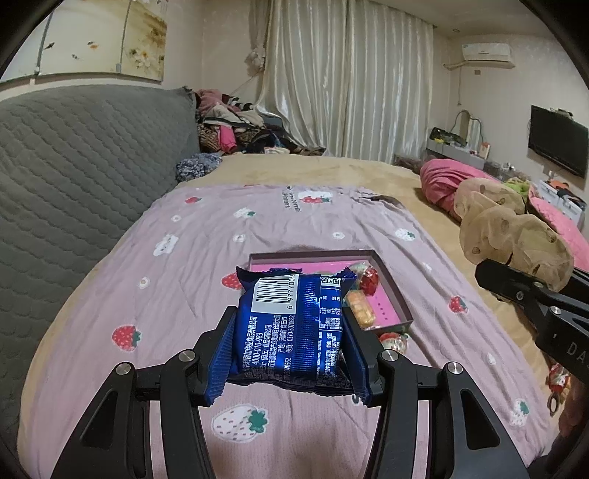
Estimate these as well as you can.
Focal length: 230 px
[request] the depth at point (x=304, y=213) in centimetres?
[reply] 73.5 centimeters.
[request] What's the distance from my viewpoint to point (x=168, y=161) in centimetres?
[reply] 101.5 centimeters.
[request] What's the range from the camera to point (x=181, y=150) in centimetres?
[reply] 116.5 centimeters.
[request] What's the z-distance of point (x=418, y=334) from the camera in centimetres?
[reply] 36.5 centimeters.
